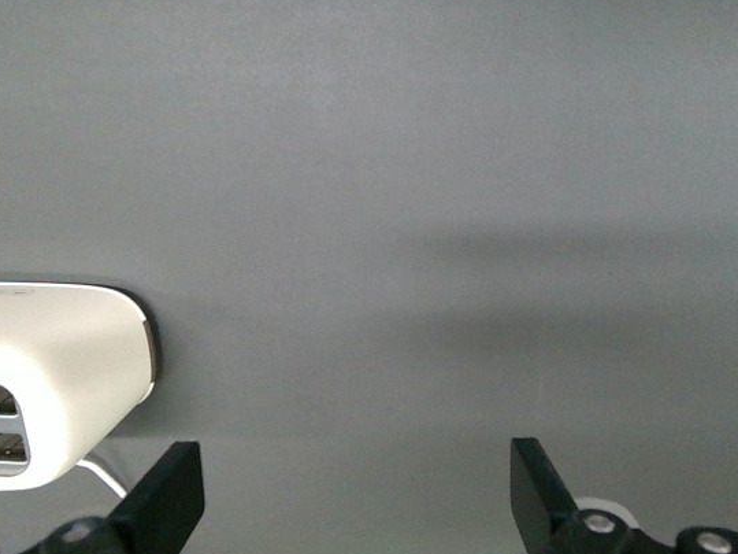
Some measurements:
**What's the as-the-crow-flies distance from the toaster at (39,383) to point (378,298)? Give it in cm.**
29.4 centimetres

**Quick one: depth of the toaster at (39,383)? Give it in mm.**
415 millimetres

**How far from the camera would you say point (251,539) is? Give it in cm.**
63.7 centimetres

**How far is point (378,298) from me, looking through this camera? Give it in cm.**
53.3 centimetres

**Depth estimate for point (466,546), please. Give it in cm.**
61.1 centimetres

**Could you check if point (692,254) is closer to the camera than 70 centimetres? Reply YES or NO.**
YES

